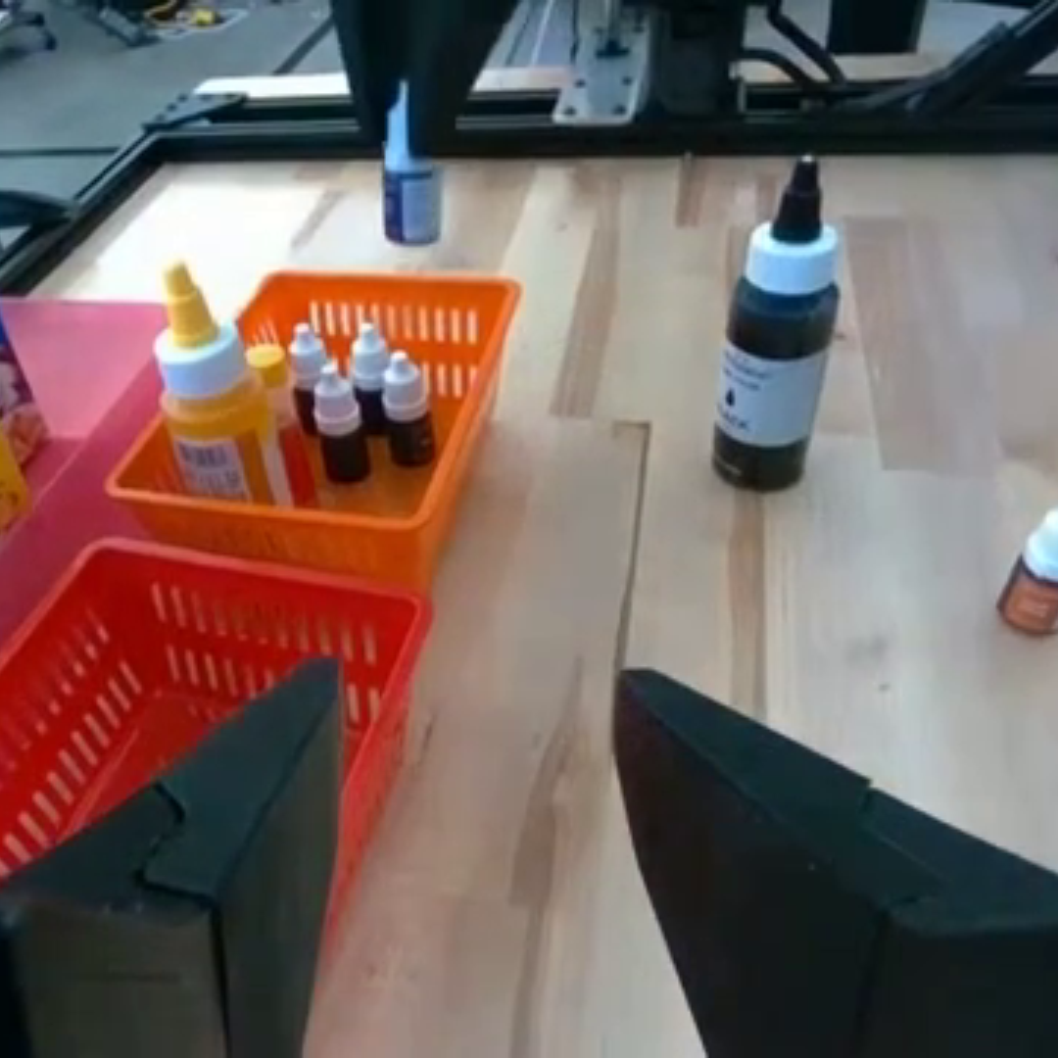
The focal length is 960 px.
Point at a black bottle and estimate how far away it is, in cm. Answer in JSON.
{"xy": [774, 339], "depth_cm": 32.1}
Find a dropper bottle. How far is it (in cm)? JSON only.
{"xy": [1050, 565], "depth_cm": 28.3}
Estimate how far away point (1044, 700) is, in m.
0.28
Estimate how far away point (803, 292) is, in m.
0.31
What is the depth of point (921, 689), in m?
0.29
